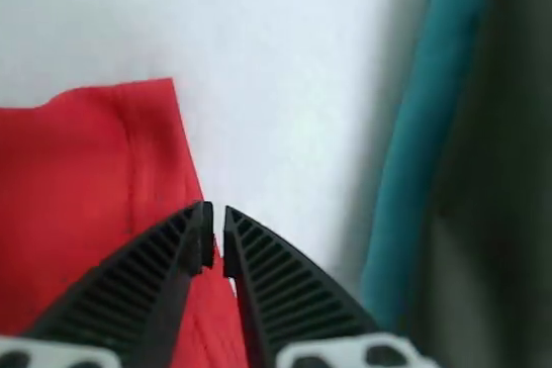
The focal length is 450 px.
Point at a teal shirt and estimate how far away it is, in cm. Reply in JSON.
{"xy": [421, 143], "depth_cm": 13.7}
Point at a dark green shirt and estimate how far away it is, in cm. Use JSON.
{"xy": [501, 163], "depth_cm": 11.5}
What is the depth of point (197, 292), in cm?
16.2
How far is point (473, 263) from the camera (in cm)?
12.5
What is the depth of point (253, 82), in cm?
15.0
